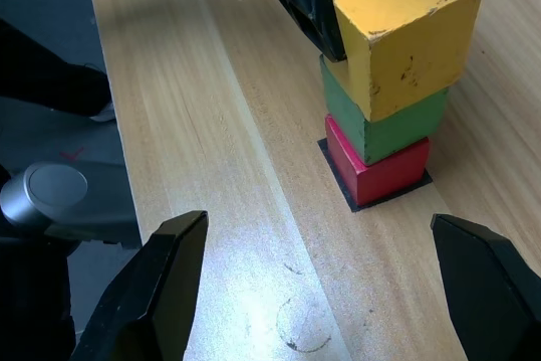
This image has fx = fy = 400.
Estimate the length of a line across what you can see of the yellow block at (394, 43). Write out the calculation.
Physical span ~ 4.5 cm
Edge pixels: (344, 43), (469, 43)
Span in the image = 469 - 344 = 125 px
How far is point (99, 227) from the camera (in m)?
0.430
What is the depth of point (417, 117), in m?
0.171
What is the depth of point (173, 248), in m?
0.098
